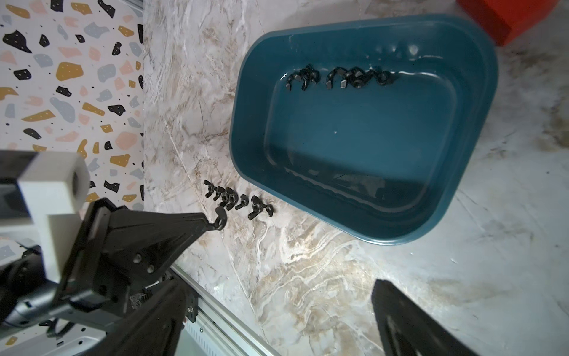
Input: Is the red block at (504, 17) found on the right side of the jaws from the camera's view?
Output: yep
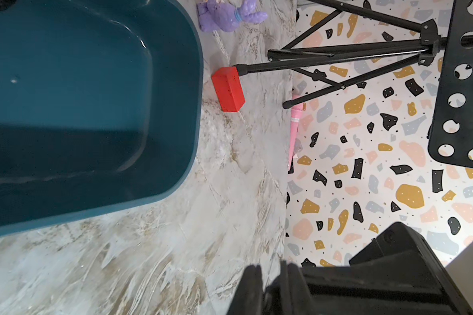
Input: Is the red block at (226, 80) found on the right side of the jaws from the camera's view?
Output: nope
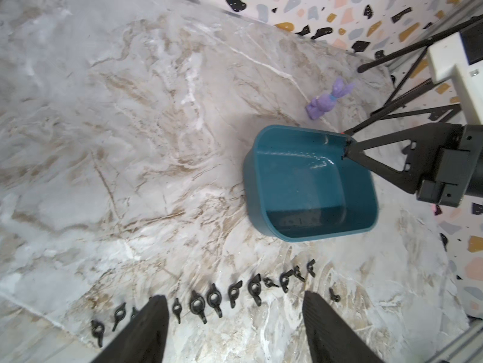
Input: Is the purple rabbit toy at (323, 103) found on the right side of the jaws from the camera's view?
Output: yep
